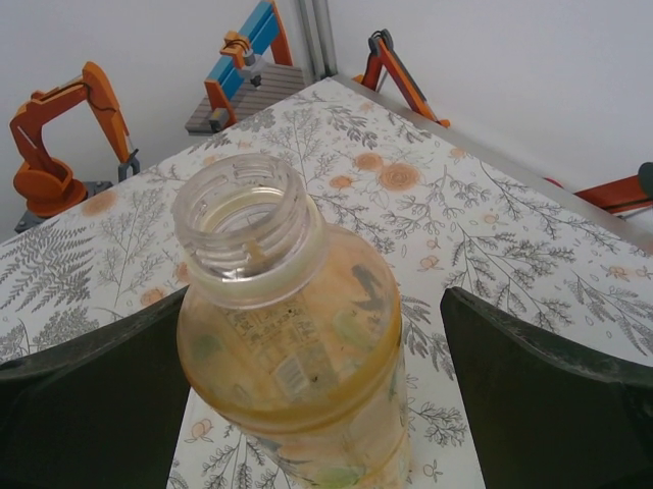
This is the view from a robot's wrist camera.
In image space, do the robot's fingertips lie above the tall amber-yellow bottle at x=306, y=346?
yes
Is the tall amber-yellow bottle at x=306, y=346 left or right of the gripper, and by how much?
0.3 centimetres to the left
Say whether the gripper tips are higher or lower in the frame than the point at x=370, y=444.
higher
